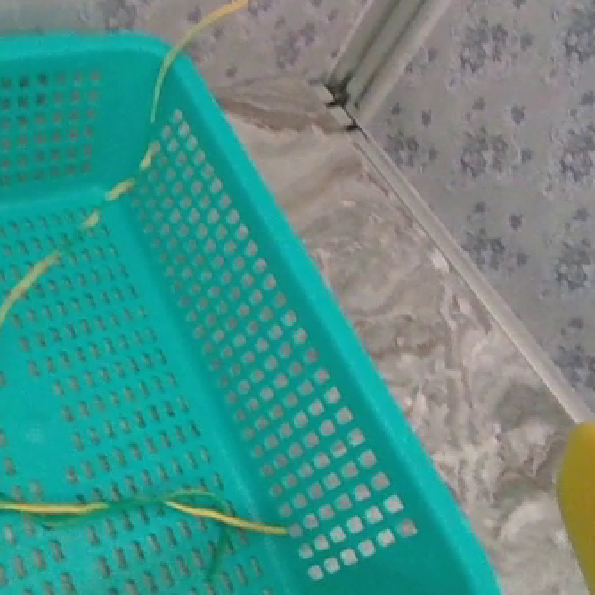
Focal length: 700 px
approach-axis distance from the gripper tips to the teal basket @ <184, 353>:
265 millimeters
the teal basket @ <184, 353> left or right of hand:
left
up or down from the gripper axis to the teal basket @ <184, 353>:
down
